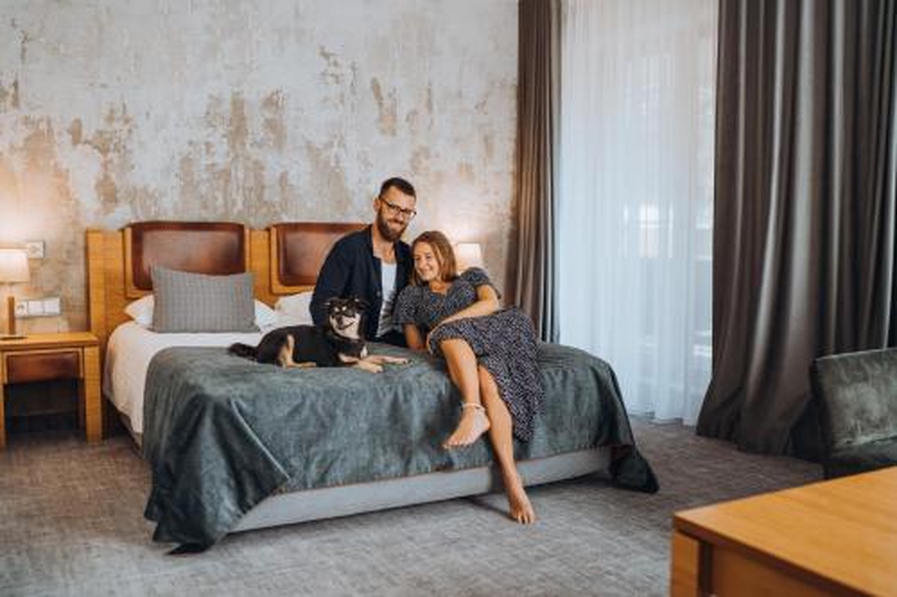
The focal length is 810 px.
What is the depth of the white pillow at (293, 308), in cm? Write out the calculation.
Endpoints: (274, 308), (310, 308)
Physical span ≈ 21.3 cm
Span in the image = 310 - 274 = 36 px
Depth = focal length * physical span / span in the image = 810 * 21.3 / 36 = 479.2 cm
